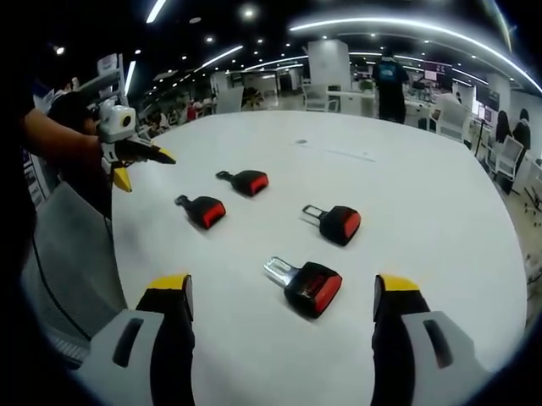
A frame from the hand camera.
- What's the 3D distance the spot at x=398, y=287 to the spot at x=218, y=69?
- 681.1 cm.
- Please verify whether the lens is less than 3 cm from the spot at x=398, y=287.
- No.
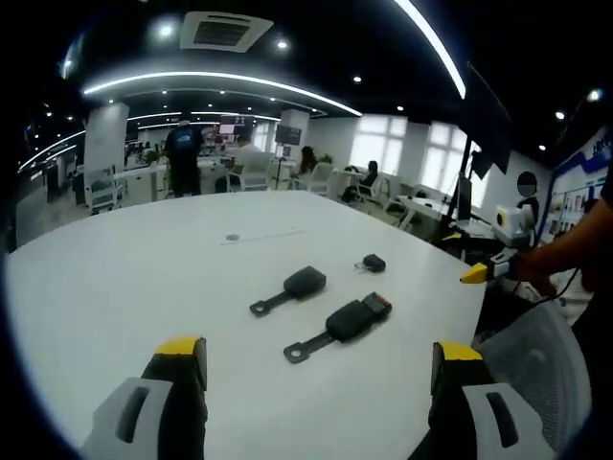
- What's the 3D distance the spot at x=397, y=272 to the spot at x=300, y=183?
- 288.7 cm.
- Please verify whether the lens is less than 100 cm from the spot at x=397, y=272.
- Yes.
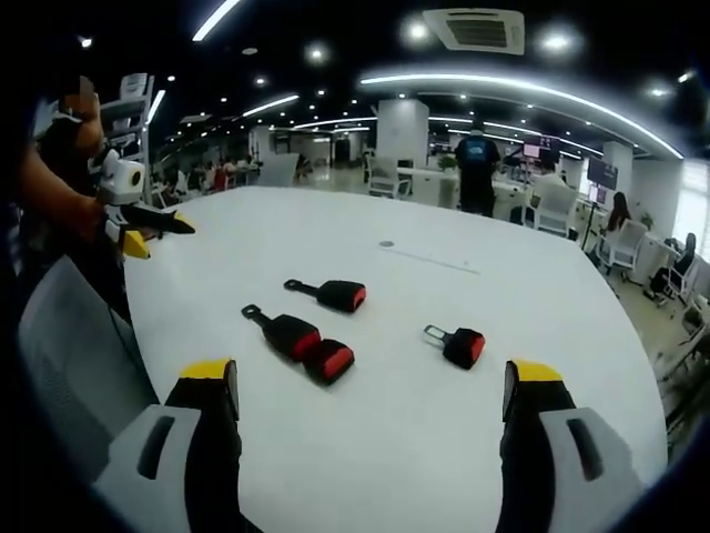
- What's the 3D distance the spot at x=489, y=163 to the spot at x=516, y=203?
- 75.8 cm.
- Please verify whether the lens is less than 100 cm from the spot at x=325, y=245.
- Yes.
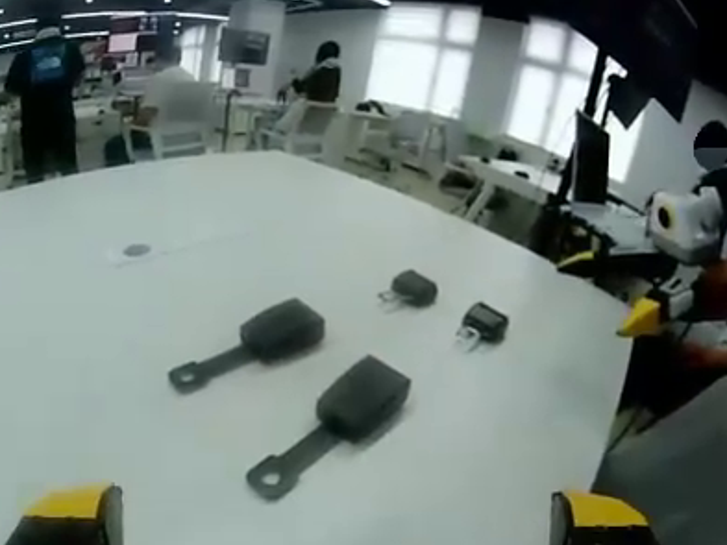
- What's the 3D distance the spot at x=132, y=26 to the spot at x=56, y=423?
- 438.7 cm.
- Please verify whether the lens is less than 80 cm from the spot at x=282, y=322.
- Yes.
